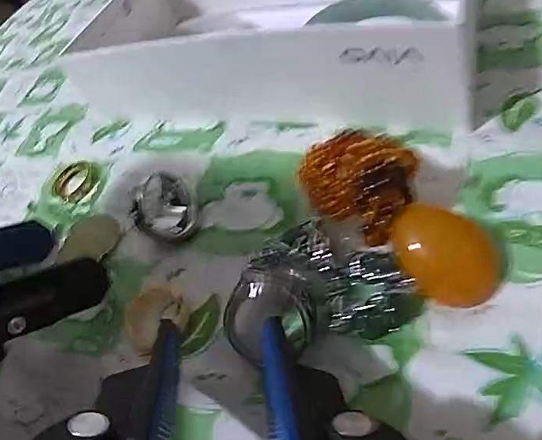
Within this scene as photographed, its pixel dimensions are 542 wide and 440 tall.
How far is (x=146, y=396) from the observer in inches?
3.41

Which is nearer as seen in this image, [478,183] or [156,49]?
[478,183]

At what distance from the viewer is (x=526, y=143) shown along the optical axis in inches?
5.63

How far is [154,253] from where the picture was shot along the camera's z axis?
0.551 feet

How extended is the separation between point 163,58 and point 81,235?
81 mm

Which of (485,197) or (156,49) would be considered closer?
(485,197)

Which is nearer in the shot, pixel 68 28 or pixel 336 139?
pixel 336 139

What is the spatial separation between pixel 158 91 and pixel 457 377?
166mm

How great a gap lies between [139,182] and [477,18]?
0.170 metres

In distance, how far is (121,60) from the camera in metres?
0.194

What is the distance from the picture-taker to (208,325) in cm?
14.2

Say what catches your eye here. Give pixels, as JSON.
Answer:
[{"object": "clear ring", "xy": [264, 308]}]

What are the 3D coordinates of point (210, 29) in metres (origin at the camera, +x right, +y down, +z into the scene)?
(-0.033, -0.111, 0.260)

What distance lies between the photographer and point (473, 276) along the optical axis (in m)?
0.116

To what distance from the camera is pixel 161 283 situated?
0.519 feet

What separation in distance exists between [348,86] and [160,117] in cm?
9.9

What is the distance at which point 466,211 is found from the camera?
0.136m

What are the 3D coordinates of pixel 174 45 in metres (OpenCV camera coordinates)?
(-0.036, -0.068, 0.174)
